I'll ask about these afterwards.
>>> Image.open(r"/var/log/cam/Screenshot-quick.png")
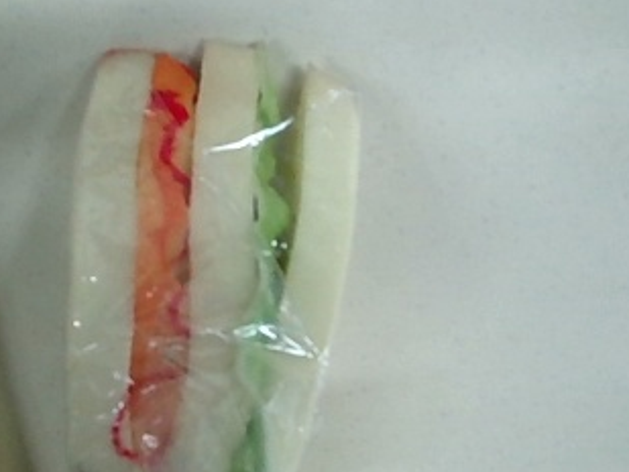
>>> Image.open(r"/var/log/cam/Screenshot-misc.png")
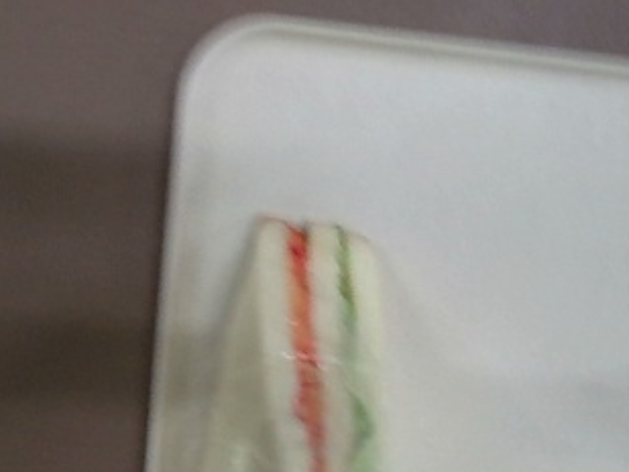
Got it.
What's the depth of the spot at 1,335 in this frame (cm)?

32.6

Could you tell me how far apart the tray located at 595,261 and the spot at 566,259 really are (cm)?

1.3

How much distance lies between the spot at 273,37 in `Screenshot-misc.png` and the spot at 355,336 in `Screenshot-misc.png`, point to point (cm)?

12.5

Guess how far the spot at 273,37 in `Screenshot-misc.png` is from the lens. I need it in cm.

31.8

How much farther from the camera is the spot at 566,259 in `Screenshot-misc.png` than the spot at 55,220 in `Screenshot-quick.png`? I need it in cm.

16.8

